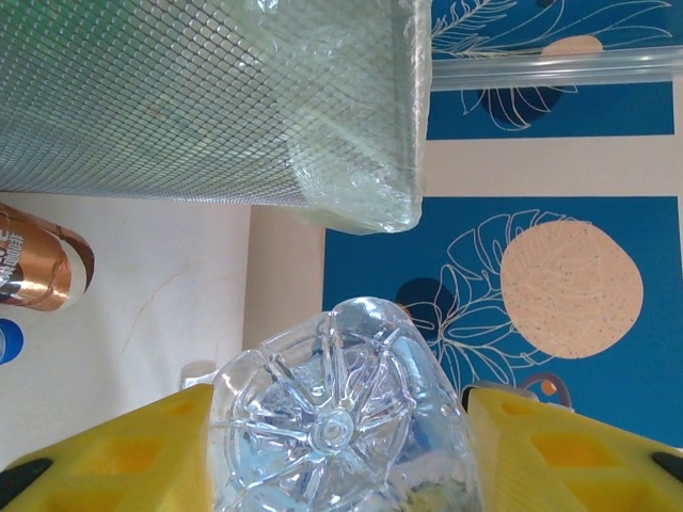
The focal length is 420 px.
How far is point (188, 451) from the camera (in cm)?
7.0
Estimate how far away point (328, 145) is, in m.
0.148
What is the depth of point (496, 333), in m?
0.724
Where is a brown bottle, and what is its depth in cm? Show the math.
Position in the image: (46, 260)
Endpoints: (46, 222), (46, 310)
Size in pixels = 310 - 222 = 88 px
Real size ~ 5.8 cm
Depth = focal length * real size / size in pixels = 420 * 5.8 / 88 = 27.7 cm
